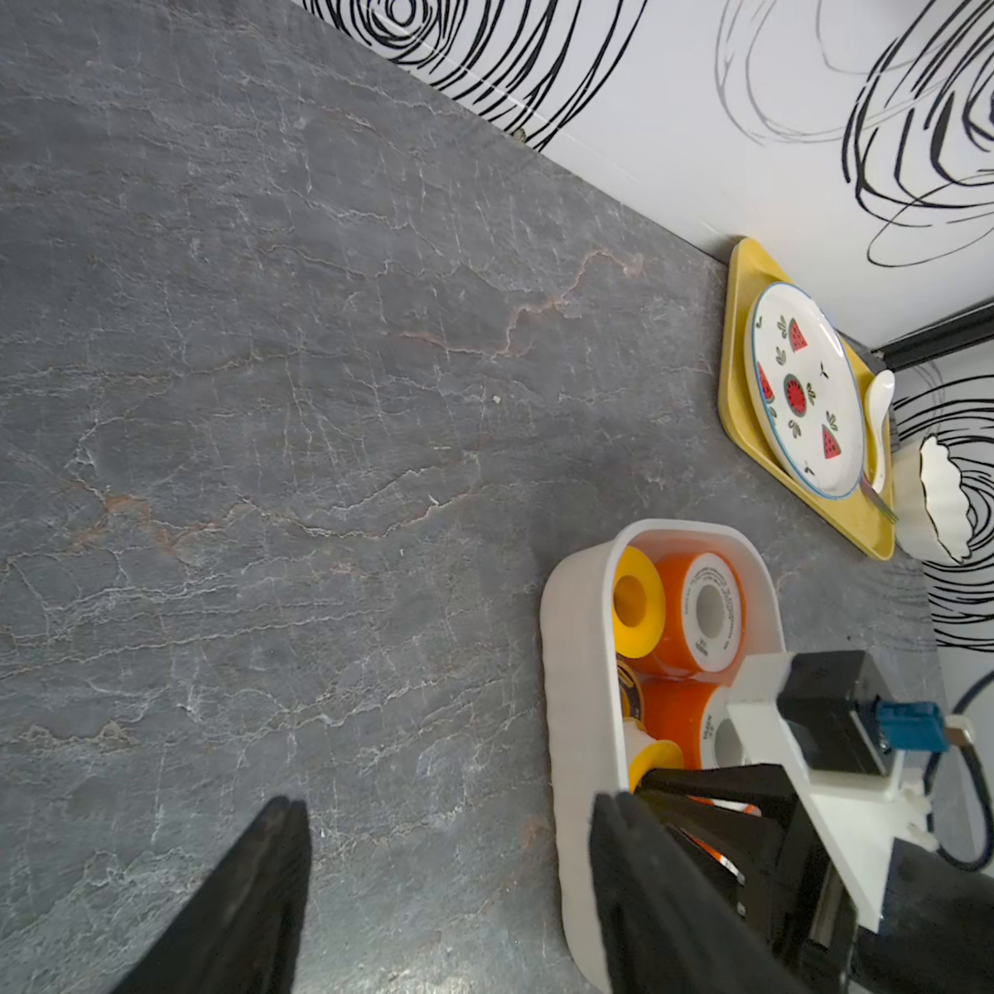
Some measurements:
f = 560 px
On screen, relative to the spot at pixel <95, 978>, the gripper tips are higher.
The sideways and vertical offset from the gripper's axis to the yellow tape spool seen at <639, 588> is 4.4 in right and 4.0 in down.
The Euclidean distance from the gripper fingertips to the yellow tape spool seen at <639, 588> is 10.1 in.
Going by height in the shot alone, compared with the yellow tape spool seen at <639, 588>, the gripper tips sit lower.
